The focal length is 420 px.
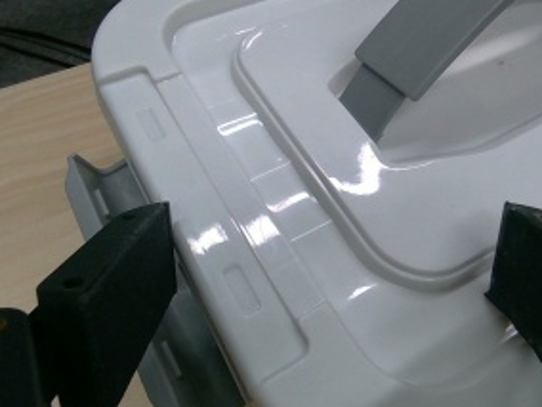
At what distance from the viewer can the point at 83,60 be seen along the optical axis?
1.237 m

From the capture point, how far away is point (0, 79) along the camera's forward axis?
46.82 inches

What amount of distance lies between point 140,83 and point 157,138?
27 millimetres

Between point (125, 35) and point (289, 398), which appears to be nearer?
point (289, 398)

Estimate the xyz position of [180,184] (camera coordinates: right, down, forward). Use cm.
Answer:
(-2.2, -0.5, 10.2)

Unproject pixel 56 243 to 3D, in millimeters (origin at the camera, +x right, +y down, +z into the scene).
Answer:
(-121, 23, 242)

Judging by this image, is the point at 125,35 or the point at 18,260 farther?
the point at 18,260

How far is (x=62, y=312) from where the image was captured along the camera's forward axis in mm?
65

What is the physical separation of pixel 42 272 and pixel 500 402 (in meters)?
0.229

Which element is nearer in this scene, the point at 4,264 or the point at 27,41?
the point at 4,264

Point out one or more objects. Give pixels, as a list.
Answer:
- box lid [426, 169]
- grey side latch [107, 201]

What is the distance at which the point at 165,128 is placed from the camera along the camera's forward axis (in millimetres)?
115

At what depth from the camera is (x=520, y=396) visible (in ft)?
0.262

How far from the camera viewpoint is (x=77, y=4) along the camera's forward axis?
1.372m

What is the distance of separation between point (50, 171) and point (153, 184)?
0.654 feet

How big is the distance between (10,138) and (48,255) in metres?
0.094

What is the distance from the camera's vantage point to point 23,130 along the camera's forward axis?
0.930 feet

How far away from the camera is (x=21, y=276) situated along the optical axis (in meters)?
0.232
